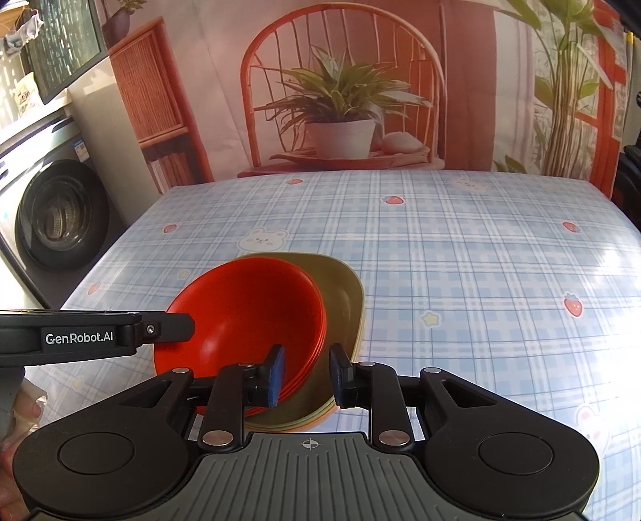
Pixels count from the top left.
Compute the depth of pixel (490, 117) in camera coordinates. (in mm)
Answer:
465 millimeters
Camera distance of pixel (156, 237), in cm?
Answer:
45.1 centimeters
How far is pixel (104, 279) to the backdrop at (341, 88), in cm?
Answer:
54.1 centimeters
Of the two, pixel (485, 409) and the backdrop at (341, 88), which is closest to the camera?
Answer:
pixel (485, 409)
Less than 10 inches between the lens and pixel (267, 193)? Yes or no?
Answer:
no
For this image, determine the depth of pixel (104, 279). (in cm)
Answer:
39.1 centimeters
